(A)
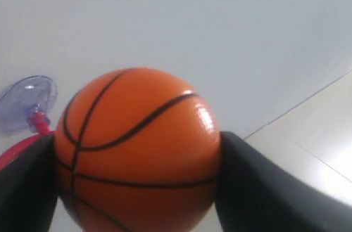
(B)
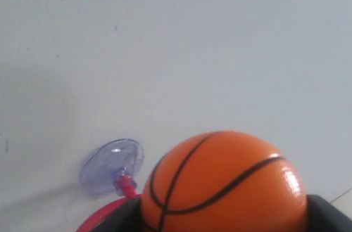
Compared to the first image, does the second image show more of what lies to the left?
yes
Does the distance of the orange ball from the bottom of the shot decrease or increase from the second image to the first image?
increase
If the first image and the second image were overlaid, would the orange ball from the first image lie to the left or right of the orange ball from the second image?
left
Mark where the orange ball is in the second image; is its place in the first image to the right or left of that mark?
left
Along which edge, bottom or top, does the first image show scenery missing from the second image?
bottom
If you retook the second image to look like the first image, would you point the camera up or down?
down
